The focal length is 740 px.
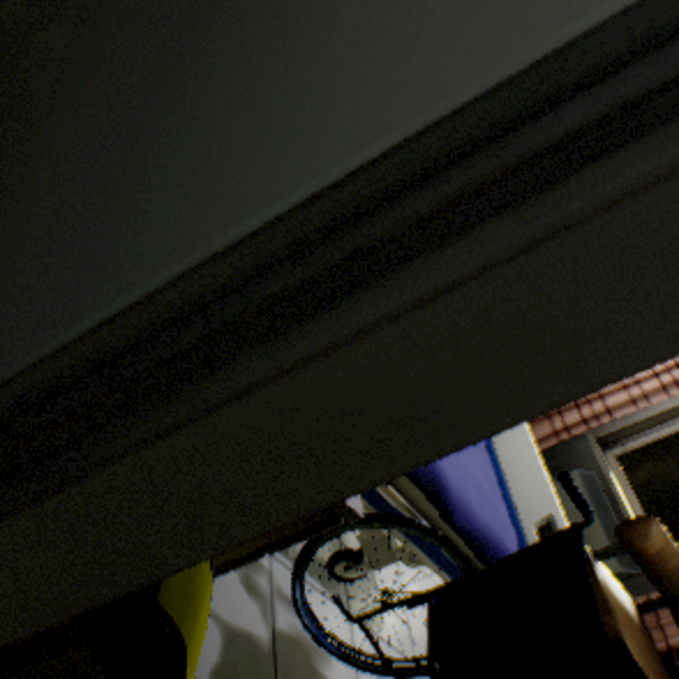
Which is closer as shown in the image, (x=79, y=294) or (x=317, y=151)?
(x=317, y=151)

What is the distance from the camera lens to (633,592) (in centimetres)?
550

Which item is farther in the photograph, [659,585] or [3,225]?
[659,585]

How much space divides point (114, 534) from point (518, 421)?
45cm

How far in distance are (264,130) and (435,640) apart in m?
1.90

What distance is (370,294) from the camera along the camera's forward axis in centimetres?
68

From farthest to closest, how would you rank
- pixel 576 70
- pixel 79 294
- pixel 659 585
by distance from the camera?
pixel 659 585 > pixel 79 294 > pixel 576 70

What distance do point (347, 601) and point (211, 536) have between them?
87.0 inches

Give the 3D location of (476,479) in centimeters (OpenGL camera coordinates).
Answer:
(47, -47, -285)

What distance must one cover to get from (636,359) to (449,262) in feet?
0.66

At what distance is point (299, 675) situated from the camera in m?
2.44

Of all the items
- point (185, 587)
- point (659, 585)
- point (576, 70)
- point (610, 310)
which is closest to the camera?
point (576, 70)

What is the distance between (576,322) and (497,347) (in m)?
0.07

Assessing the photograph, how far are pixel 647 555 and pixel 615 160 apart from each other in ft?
14.4

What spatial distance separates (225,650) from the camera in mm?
2157

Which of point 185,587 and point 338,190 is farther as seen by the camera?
point 185,587

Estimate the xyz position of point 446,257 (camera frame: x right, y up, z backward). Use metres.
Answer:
(0.09, 0.08, -0.65)

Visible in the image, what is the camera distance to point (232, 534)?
33.6 inches

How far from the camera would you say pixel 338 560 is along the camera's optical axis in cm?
283

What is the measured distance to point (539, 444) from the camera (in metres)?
6.27

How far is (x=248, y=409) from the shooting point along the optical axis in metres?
0.71

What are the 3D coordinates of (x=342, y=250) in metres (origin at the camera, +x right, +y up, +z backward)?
(0.00, 0.08, -0.67)

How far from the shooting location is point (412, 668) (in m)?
2.59
